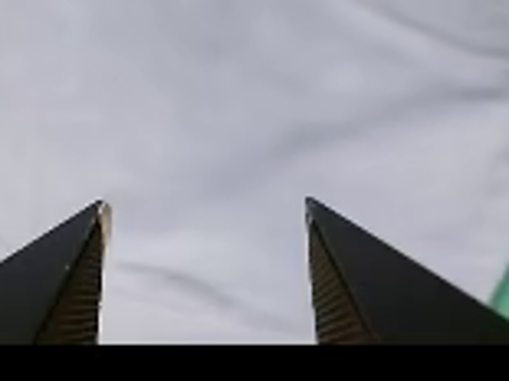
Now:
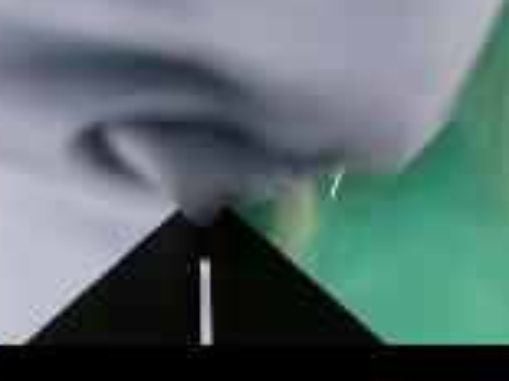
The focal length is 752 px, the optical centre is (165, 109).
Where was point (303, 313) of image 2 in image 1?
on the gripper
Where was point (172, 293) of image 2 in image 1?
on the gripper
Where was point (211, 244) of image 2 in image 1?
on the gripper
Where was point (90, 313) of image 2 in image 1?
on the gripper
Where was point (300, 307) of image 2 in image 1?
on the gripper
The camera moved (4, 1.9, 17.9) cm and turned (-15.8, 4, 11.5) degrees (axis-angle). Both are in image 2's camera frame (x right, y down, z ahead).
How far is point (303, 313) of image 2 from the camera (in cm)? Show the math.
Same point in image 1: it moves with the camera, so can't triangulate
Depth: about 11.1 cm
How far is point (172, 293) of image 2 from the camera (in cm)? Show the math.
Same point in image 1: it moves with the camera, so can't triangulate
Depth: about 12.1 cm
